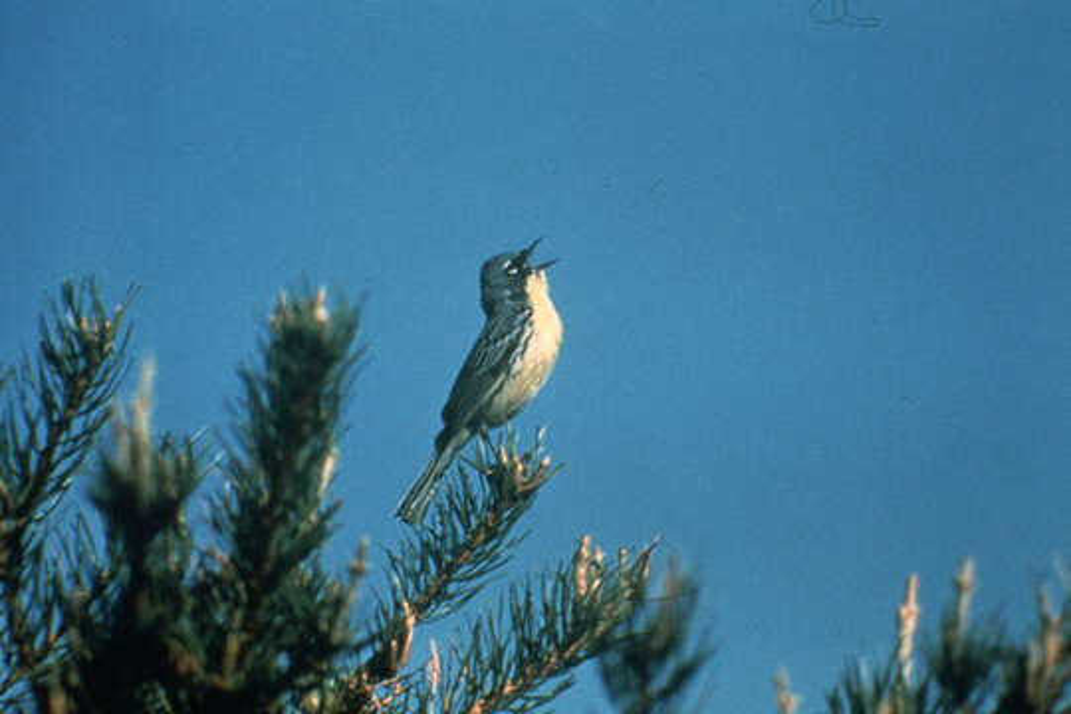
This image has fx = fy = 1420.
The distance separating the spot at pixel 510,373 and the bird @ 494,365 is roughly 0.3 in.
The scene depth at the bird @ 494,365 is 23.7 in.
The camera is separated from the spot at pixel 266,607 by 11.2 in.
